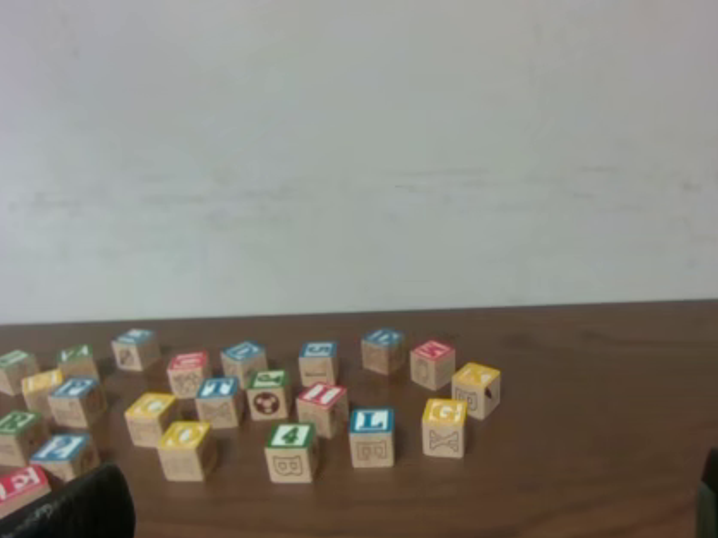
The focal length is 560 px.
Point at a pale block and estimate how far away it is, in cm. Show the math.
Pixel: (445, 411)
Edge pixels: (442, 455), (445, 399)
Size in pixels = √((445 - 442)² + (455 - 399)²) = 56 px
Physical size ≈ 4.1 cm
Depth = focal length · physical size / size in pixels = 560 · 4.1 / 56 = 41.0 cm
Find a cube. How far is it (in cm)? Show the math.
Pixel: (292, 440)
Edge pixels: (292, 423), (292, 482)
Size in pixels = 482 - 423 = 59 px
Physical size ≈ 4.0 cm
Depth = focal length · physical size / size in pixels = 560 · 4.0 / 59 = 38.0 cm
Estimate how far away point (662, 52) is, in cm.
53.9
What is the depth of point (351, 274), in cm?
63.6
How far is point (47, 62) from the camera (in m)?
0.553
